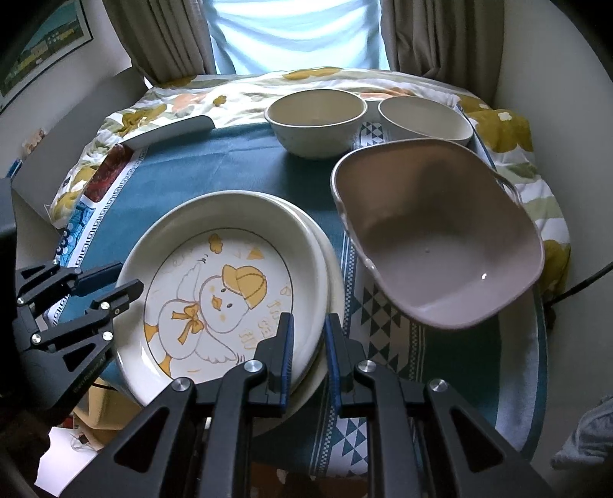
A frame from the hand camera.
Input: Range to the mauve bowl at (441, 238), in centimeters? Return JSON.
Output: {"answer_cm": 18.6}
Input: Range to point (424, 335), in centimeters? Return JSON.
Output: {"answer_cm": 15.3}
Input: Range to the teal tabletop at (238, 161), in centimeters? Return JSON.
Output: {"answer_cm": 28.1}
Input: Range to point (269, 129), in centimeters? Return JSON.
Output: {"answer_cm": 30.5}
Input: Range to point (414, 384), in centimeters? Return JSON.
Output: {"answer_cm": 7.1}
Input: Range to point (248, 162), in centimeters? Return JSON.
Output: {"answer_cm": 27.7}
